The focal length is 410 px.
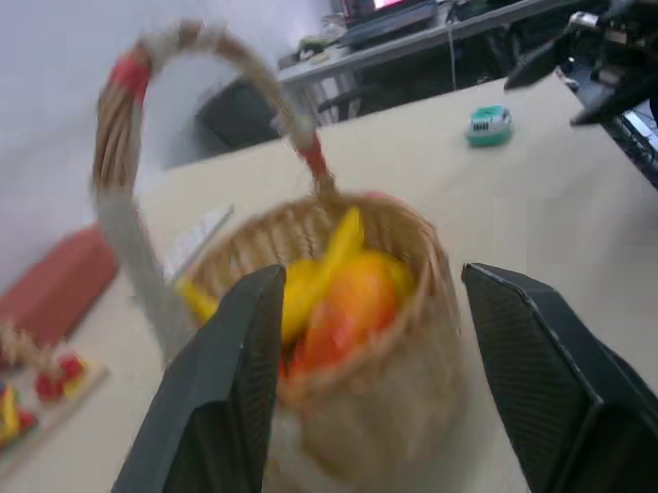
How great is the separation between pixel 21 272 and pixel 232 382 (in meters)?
0.683

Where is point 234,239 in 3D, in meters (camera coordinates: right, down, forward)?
(-0.075, -0.007, 0.325)

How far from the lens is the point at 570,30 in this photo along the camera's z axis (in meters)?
0.304

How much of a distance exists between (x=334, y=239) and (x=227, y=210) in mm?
374

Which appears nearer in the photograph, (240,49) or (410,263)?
(240,49)

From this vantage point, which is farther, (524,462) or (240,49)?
(240,49)

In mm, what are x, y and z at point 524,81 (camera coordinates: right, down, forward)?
(171, -146, 351)

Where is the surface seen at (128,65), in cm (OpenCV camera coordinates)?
(-8.4, -7.7, 16.8)

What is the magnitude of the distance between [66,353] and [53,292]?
0.086 metres

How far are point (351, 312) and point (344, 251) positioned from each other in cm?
6.4

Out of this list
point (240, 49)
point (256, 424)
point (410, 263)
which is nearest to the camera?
point (256, 424)

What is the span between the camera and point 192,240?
0.595 meters

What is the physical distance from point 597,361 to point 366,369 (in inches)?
5.14

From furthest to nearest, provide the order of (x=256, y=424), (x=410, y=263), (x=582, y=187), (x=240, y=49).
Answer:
1. (x=582, y=187)
2. (x=410, y=263)
3. (x=240, y=49)
4. (x=256, y=424)

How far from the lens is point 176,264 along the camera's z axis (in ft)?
1.842

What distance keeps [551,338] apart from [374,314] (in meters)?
0.176

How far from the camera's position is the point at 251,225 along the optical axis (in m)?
0.331

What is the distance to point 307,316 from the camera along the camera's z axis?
270mm

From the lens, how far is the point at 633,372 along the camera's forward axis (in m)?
0.062

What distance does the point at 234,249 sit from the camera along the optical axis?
0.324 m

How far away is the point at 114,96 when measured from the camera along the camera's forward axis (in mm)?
167

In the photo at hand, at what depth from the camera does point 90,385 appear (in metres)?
0.411

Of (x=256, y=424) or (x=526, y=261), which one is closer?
(x=256, y=424)
